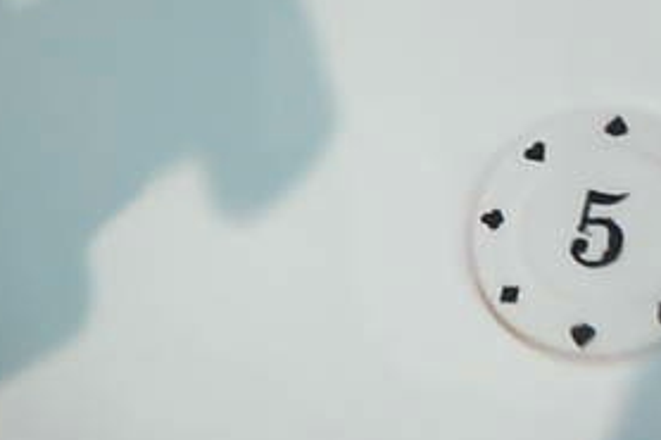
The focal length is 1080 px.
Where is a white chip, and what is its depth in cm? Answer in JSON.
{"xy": [607, 236], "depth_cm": 16.4}
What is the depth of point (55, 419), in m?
0.204
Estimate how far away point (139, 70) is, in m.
0.219
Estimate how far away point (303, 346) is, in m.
0.184
